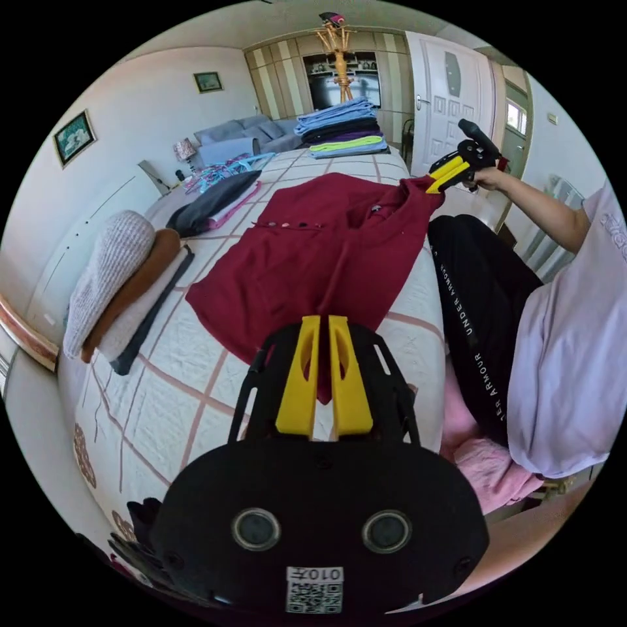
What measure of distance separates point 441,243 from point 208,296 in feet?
1.94

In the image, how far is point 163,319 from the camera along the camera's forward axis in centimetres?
34.9

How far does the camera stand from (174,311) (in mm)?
353

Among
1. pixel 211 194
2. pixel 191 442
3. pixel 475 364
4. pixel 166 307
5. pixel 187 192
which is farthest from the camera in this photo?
pixel 187 192

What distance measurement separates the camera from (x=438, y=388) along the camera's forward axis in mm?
217

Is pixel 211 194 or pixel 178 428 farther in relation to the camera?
pixel 211 194

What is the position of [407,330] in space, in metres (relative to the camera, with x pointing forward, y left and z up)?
(0.262, -0.142, -0.016)

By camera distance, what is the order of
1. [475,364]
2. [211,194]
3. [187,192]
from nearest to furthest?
[475,364], [211,194], [187,192]

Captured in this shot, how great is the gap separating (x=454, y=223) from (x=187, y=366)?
2.488ft

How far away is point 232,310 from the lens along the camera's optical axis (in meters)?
0.31

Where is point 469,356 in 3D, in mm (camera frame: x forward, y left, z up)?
(299, -325, -78)

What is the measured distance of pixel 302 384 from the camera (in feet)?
0.25

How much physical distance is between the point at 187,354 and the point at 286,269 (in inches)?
9.77

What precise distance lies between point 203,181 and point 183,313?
960mm

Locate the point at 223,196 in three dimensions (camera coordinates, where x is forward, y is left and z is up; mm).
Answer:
(463, 292, 391)

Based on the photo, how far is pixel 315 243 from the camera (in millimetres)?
341

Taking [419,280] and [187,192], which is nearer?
[419,280]

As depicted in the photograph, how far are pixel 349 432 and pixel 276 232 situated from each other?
1.396 ft

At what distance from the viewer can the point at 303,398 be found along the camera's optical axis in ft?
0.23

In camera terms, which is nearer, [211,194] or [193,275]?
[193,275]

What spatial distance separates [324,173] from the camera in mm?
601

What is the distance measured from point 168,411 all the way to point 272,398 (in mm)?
332

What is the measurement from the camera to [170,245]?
351 mm
